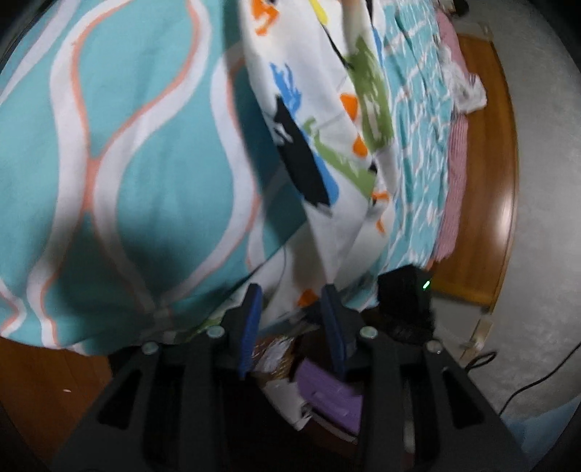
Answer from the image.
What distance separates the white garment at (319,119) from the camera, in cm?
Estimated at 15.4 centimeters.
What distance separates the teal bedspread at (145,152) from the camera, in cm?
Estimated at 8.0 centimeters.
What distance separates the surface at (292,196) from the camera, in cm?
Estimated at 15.7 centimeters.
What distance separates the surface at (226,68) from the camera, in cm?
Estimated at 9.2 centimeters.
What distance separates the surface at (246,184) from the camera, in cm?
Estimated at 12.5 centimeters.
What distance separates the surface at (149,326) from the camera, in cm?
Estimated at 11.5 centimeters.
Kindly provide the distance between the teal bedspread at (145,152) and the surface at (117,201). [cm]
Roughly 2.5 centimeters.
